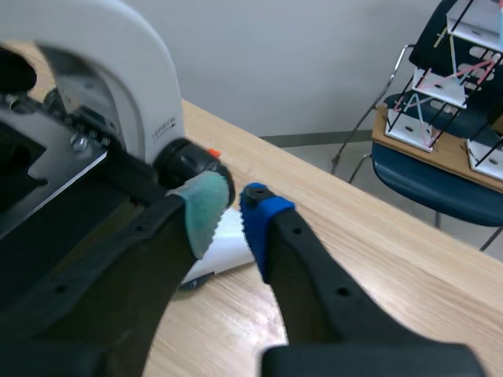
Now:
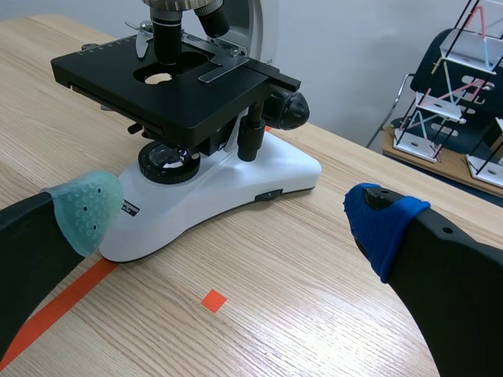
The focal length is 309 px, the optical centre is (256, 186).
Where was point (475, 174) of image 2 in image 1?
[475, 166]
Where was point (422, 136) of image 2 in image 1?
[418, 119]
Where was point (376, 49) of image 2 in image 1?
[373, 14]
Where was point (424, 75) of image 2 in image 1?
[425, 47]
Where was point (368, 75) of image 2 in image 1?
[363, 43]
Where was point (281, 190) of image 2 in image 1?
[212, 273]
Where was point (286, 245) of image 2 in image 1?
[211, 356]
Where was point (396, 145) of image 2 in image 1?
[388, 132]
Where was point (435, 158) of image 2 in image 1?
[430, 147]
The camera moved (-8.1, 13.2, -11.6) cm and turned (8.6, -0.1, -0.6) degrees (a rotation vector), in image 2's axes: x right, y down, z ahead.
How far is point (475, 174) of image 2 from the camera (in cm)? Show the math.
Match in image 1: (475, 166)
Lens distortion: small
With the camera's turn undone = (475, 166) rotated by (-8.6, 0.1, 0.6) degrees = (476, 215)
Disparity in y = 215 - 174 = 41 px
Pixels from centre = 215 - 186 = 29 px
Depth = (focal length * move down - pixels from centre * move ahead) / disparity = (309 * 13.2 - 29 * (-11.6)) / 41 = (4078.8 - (-336.4)) / 41 = 4415.2 / 41 = 107.7 cm
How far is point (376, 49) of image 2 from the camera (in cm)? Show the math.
Match in image 1: (373, 14)
Lens distortion: small
With the camera's turn undone = (373, 14) rotated by (-8.6, 0.1, 0.6) degrees = (367, 71)
Disparity in y = 71 - 49 = 22 px
Pixels from centre = 71 - 186 = -115 px
Depth = (focal length * move down - pixels from centre * move ahead) / disparity = (309 * 13.2 - (-115) * (-11.6)) / 22 = (4078.8 - 1334) / 22 = 2744.8 / 22 = 124.8 cm
